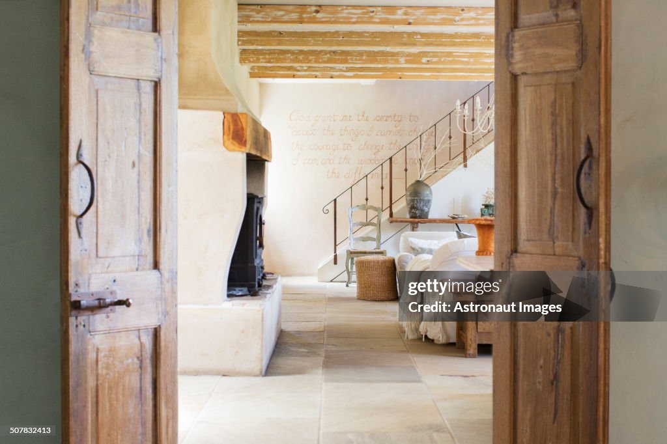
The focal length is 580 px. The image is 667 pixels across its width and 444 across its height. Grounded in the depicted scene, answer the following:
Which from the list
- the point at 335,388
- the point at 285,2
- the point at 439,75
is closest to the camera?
the point at 335,388

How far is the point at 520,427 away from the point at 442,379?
1.96 m

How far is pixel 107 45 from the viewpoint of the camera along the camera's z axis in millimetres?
1908

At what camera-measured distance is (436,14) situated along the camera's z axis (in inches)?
211

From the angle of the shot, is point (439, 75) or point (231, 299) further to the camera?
point (439, 75)

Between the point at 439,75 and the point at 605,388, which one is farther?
the point at 439,75

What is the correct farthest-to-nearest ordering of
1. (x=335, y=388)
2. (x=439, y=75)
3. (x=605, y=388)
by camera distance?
(x=439, y=75), (x=335, y=388), (x=605, y=388)

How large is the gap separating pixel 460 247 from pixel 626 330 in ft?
8.92

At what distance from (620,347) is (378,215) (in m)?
6.52

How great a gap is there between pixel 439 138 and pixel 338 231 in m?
2.22

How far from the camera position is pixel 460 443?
2891mm

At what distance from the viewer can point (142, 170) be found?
2006 mm

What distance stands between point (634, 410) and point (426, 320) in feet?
10.4

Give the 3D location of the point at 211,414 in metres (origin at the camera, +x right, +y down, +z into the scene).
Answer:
(-0.70, 1.10, 3.30)

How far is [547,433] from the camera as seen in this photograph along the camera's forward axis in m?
2.03

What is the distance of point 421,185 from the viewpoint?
328 inches

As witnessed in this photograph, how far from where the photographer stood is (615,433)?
1.96 meters

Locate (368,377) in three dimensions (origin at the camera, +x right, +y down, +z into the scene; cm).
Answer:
(24, 108, 402)

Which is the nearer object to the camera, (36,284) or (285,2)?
(36,284)

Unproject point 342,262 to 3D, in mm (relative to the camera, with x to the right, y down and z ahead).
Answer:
(133, 608, 8773)

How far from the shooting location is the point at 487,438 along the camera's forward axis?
2.94 meters

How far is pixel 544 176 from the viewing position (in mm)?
2027

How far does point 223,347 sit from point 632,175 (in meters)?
2.91
